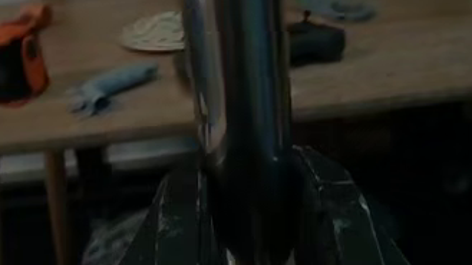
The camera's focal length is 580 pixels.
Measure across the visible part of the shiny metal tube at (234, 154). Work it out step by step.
Physical span ≈ 1.5 cm
Endpoints: (203, 157), (292, 150)
Apparent span = √((292 - 203)² + (157 - 150)²) = 89 px
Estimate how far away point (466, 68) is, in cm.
60.4
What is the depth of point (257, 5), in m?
0.085
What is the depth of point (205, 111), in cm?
9.2
